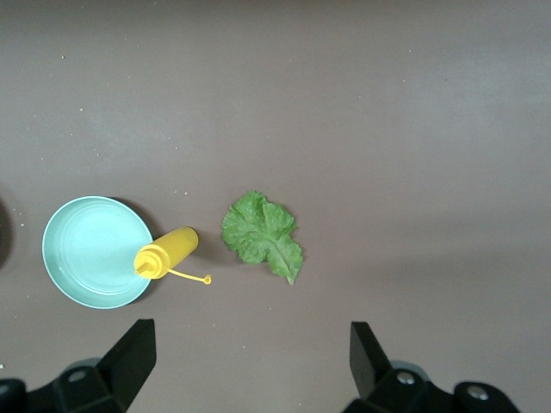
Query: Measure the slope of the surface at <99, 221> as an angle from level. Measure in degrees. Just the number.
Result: 2
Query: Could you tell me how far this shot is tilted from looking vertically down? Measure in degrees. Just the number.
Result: 8
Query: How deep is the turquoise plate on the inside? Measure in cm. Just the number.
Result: 1.8
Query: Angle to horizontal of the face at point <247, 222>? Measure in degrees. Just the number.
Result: 11
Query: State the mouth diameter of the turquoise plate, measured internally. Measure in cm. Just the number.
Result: 17.9
